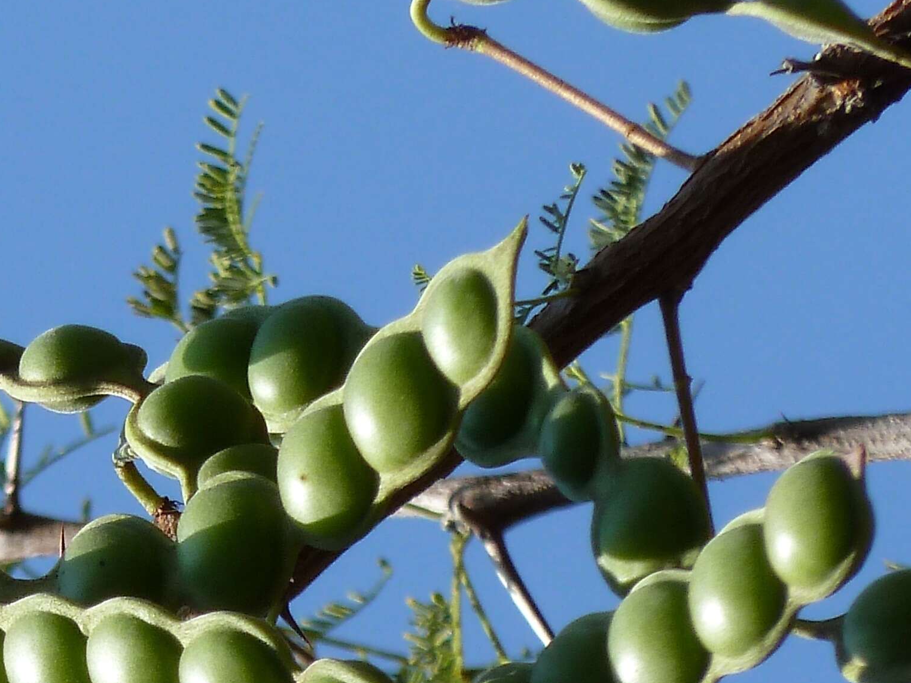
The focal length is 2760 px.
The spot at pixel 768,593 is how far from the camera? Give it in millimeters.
Around 261 millimeters
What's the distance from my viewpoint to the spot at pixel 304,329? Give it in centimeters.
Around 31.6 centimeters
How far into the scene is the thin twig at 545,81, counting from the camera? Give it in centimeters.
Around 32.3 centimeters
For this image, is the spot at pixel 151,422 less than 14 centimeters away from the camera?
No
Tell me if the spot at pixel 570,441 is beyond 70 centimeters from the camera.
No
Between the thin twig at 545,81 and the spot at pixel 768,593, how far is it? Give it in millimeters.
Around 88 millimeters
